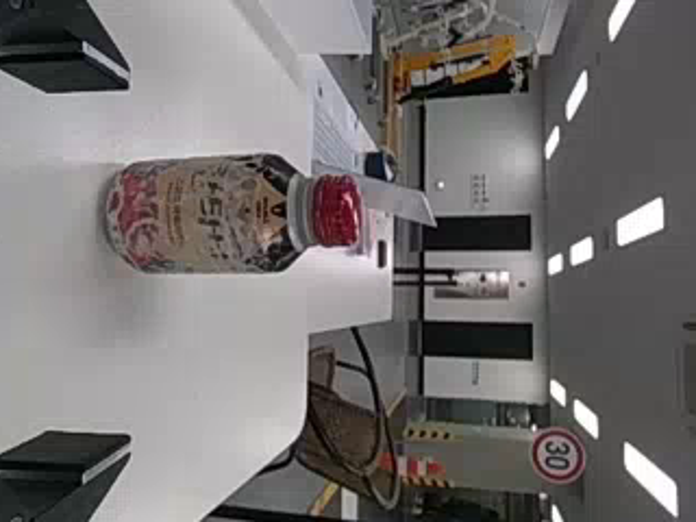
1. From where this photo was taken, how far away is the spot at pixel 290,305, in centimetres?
53.5
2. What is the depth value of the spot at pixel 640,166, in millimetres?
4553
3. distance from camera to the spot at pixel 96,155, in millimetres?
252
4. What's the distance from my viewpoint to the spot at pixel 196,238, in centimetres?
24.1
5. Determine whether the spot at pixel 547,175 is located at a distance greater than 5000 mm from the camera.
Yes
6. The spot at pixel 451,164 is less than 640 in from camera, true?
Yes
